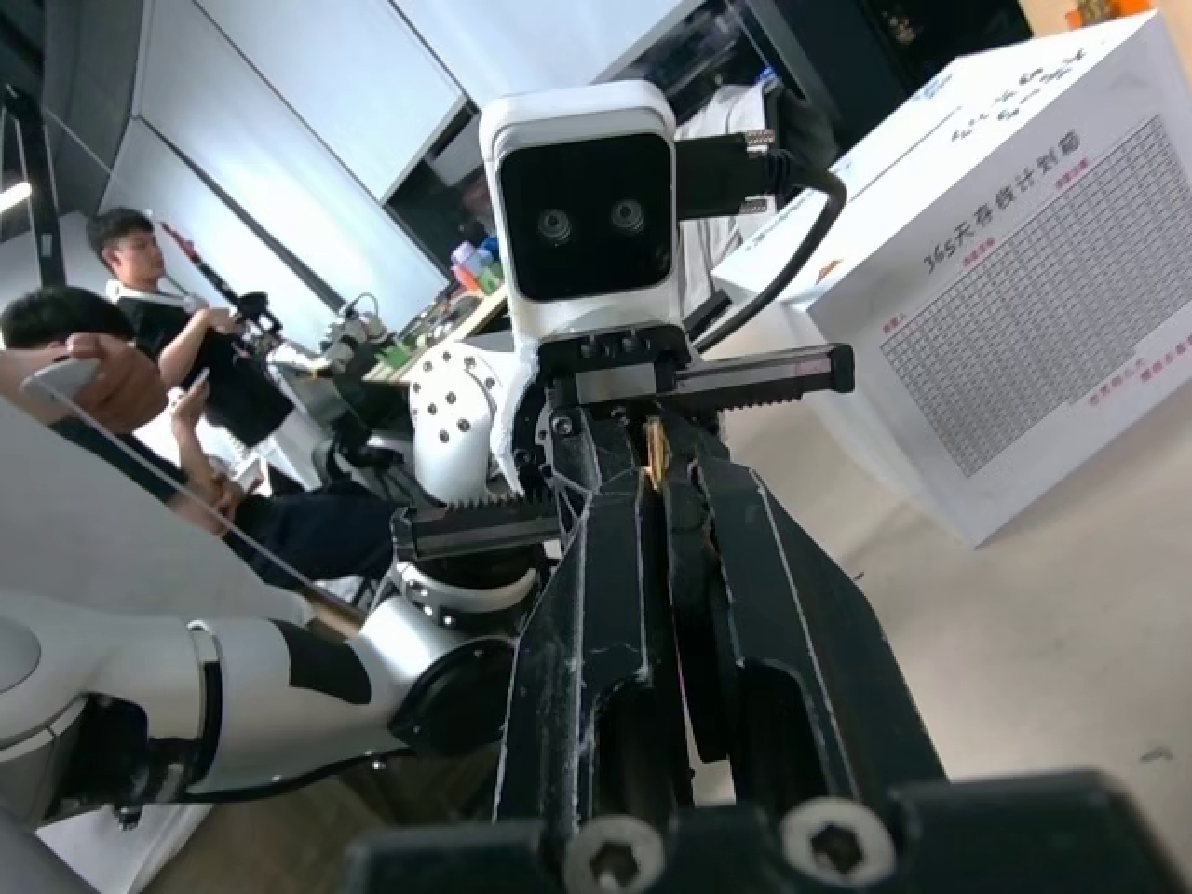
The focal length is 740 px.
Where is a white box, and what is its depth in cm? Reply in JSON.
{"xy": [1002, 265], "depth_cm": 28.6}
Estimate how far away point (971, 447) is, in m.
0.311
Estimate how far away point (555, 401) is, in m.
0.183
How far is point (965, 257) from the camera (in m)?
0.284
